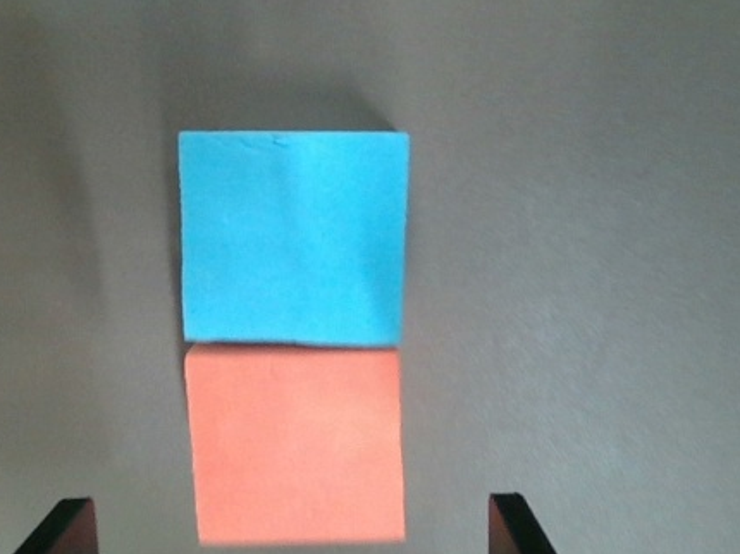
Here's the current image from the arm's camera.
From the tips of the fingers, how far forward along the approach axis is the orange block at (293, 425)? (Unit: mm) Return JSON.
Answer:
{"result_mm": 32}
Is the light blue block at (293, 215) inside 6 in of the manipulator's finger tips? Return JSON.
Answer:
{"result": true}
